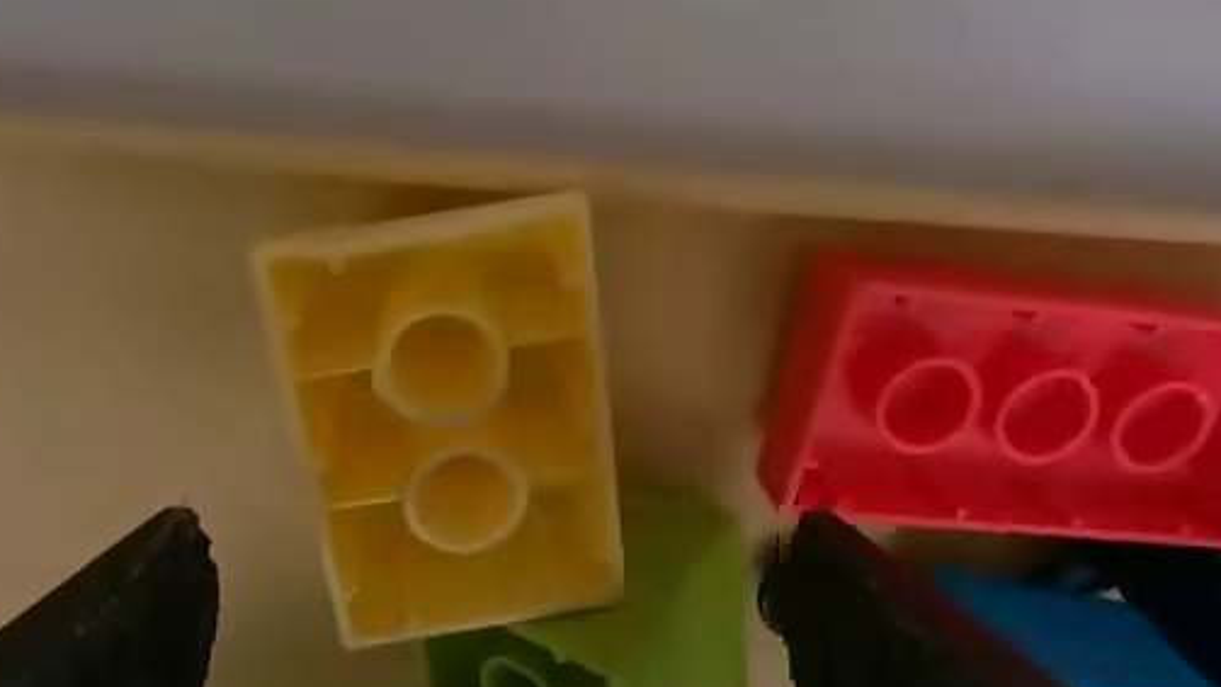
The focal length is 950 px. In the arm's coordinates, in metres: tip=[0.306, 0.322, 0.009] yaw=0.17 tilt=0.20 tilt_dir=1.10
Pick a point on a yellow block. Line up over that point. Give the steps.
Yellow block: pixel (457, 421)
Spot straight below the gripper: (486, 527)
Offset right in the picture ≈ -0.003 m
Offset up in the picture ≈ 0.014 m
Picture right, in the arm's axes = (cos(yaw), sin(yaw)) = (cos(0.17), sin(0.17)) = (0.986, 0.169)
Picture up, in the arm's axes = (-sin(yaw), cos(yaw)) = (-0.169, 0.986)
Move = offset right * picture right + offset up * picture up = -0.003 * (0.986, 0.169) + 0.014 * (-0.169, 0.986) = (-0.005, 0.013) m
Target = tip + move = (0.306, 0.322) + (-0.005, 0.013) = (0.301, 0.335) m
Distance to move = sqrt((-0.005)^2 + 0.013^2) = 0.014 m
Lined up already (within 0.02 m)? 0.014 < 0.02, so yes
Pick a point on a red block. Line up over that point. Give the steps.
Red block: pixel (1028, 396)
Spot straight below the gripper: (486, 527)
Offset right in the picture ≈ 0.069 m
Offset up in the picture ≈ 0.005 m
Picture right, in the arm's axes = (cos(yaw), sin(yaw)) = (cos(0.17), sin(0.17)) = (0.986, 0.169)
Picture up, in the arm's axes = (-sin(yaw), cos(yaw)) = (-0.169, 0.986)
Move = offset right * picture right + offset up * picture up = 0.069 * (0.986, 0.169) + 0.005 * (-0.169, 0.986) = (0.067, 0.017) m
Target = tip + move = (0.306, 0.322) + (0.067, 0.017) = (0.373, 0.339) m
Distance to move = sqrt(0.067^2 + 0.017^2) = 0.069 m
Lined up already (within 0.02 m)? 0.069 >= 0.02, so no
